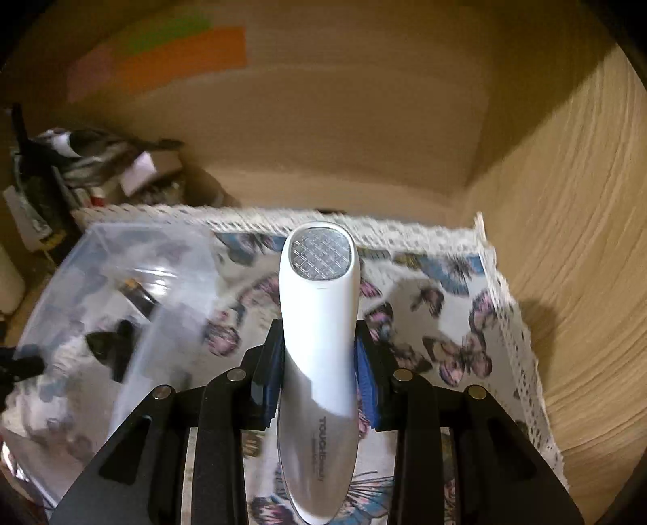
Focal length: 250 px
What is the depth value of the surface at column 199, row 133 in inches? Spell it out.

eleven inches

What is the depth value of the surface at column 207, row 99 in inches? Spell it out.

ten inches

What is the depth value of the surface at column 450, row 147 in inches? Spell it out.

eleven inches

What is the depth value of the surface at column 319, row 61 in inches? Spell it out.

nine inches

